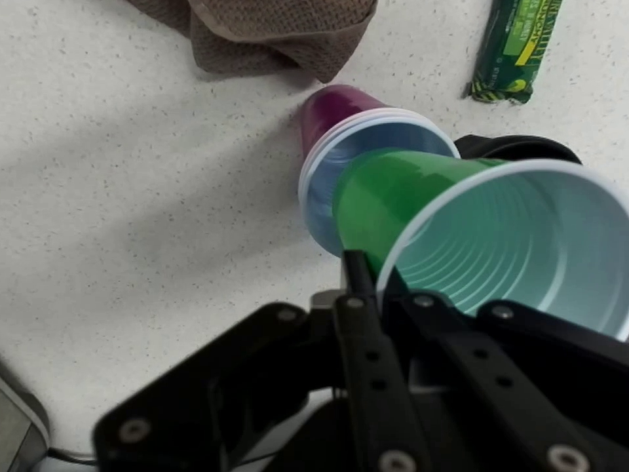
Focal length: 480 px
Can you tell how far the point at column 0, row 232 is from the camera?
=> About 0.389 meters
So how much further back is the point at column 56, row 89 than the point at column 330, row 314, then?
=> About 0.206 meters
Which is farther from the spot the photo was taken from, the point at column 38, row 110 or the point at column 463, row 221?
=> The point at column 38, row 110
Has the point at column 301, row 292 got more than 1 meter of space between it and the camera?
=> No
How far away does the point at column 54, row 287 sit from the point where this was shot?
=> About 0.427 meters
